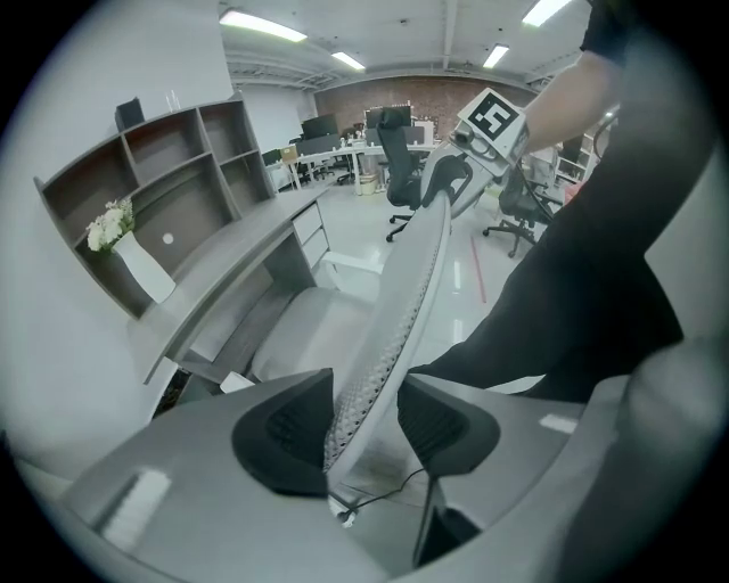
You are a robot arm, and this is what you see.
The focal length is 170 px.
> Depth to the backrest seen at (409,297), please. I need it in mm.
113 millimeters
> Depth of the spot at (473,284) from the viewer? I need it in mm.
1227 millimeters
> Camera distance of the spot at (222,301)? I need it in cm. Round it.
44 centimeters
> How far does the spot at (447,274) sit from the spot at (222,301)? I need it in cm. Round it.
143 centimeters
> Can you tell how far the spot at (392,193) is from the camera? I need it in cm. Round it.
140 centimeters
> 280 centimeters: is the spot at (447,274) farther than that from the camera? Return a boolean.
false
